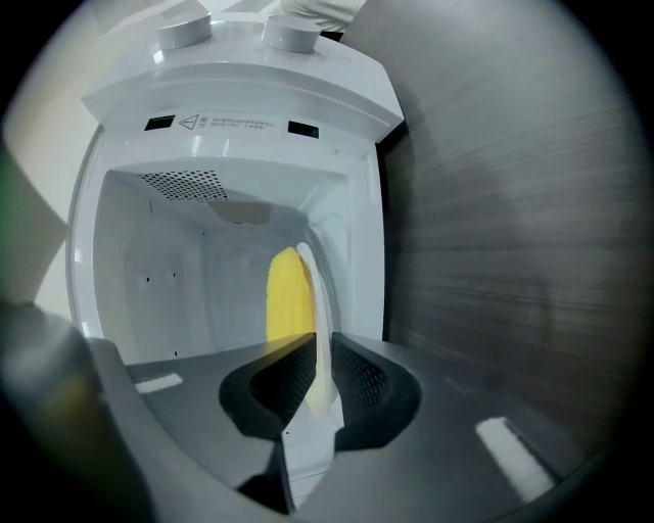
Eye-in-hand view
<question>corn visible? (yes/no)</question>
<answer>Yes</answer>
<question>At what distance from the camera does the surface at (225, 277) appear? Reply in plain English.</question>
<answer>10.1 inches or so.</answer>
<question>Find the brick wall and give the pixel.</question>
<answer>I can't find the brick wall in this picture.</answer>
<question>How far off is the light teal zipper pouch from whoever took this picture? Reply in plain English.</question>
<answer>I can't find the light teal zipper pouch in this picture.</answer>
